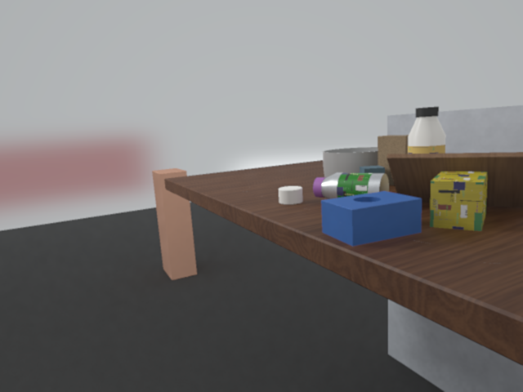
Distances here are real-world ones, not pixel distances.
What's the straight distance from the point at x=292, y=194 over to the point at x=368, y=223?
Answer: Roughly 209 millimetres.
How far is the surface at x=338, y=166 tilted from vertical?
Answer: Roughly 2°.
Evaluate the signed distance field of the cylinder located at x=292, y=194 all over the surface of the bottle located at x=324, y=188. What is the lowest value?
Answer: Roughly 21 millimetres.
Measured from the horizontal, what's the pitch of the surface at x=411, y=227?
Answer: Roughly 90°.
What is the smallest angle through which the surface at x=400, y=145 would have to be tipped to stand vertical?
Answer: Roughly 0°.
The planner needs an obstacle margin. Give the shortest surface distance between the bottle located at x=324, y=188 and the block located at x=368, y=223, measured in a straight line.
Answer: Roughly 59 millimetres.
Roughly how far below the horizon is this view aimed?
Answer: Roughly 10°.
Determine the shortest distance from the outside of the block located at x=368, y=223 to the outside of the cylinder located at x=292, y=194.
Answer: Roughly 150 millimetres.
